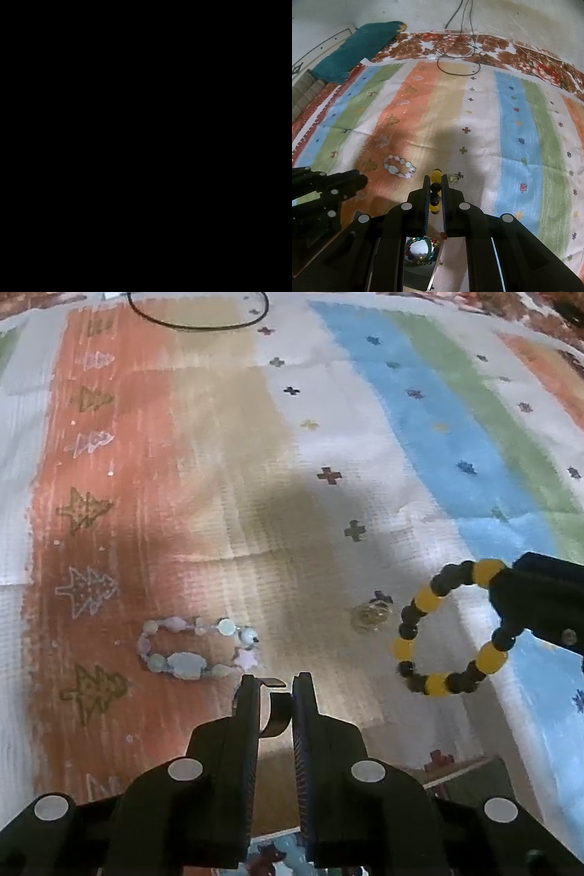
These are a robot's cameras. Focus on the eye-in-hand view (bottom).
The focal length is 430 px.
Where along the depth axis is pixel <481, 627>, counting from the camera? It's about 287 mm away.
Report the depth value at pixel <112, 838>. 58 mm.
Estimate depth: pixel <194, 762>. About 80 mm from the camera.
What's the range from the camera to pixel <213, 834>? Depth: 66 mm.
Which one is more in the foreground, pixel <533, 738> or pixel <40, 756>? Pixel <40, 756> is in front.
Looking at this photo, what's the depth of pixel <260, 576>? Estimated at 284 mm.
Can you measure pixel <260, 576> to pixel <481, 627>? ~161 mm
